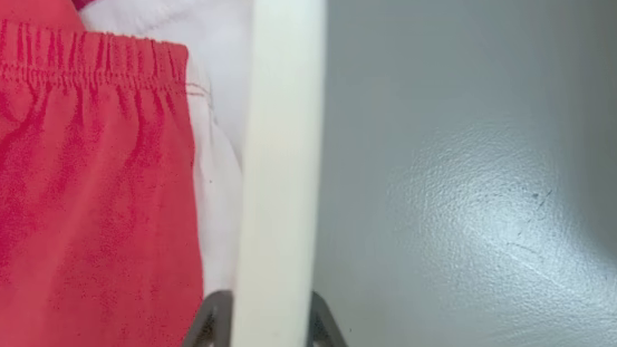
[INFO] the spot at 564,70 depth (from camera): 33.9 centimetres
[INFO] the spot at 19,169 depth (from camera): 15.9 centimetres
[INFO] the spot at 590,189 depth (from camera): 33.0 centimetres
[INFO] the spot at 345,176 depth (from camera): 35.0 centimetres
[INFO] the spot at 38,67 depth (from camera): 16.3 centimetres
